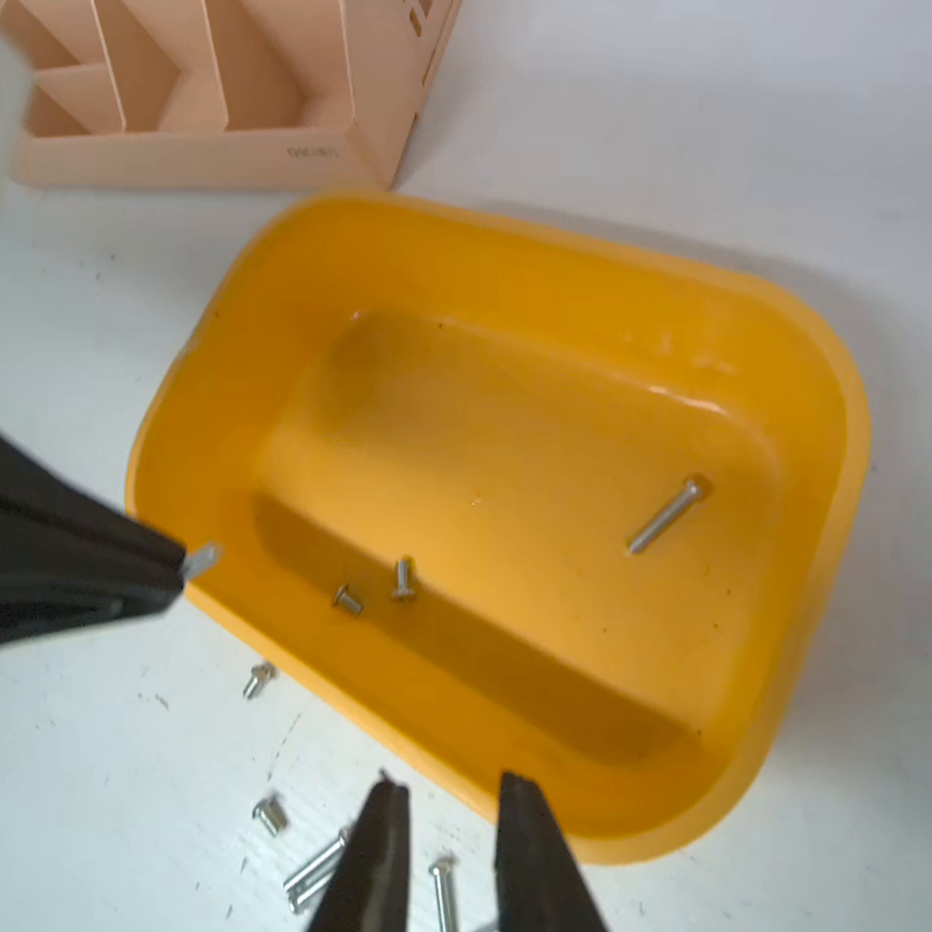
**Question:** Camera view: the peach slatted file organizer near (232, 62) left or right of the gripper? Answer in JSON.
**Answer:** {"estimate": "left"}

**Question:** In the wrist camera, up or down from the end effector centerline, how far is the peach slatted file organizer (m)? Answer in JSON. Use signs: + is down.
**Answer:** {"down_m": -0.103}

**Question:** What is the projected distance from the fingertips to the peach slatted file organizer along the approach direction (m)? Answer in JSON.
**Answer:** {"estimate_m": 0.332}

